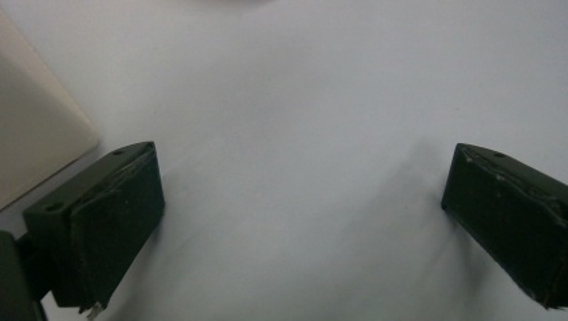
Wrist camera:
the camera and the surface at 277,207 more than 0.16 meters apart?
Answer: No.
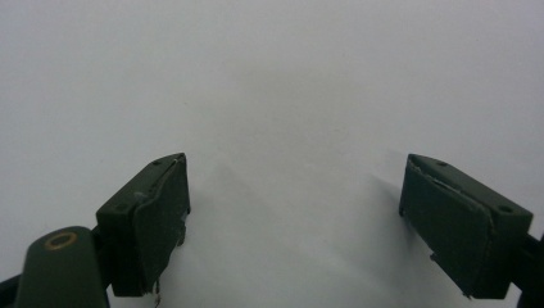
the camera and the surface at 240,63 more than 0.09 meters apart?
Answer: Yes.
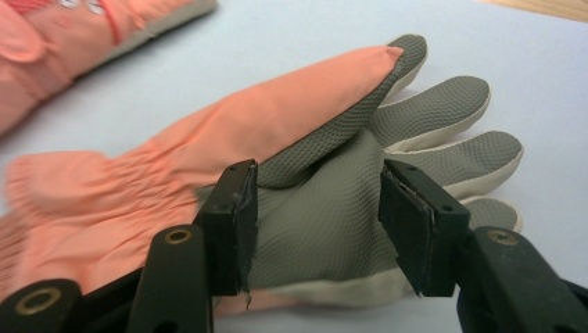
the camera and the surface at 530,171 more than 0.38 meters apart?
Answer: No.
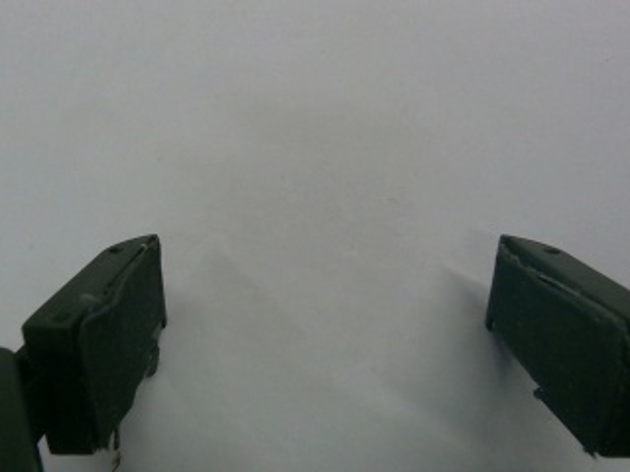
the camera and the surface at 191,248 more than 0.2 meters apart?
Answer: No.
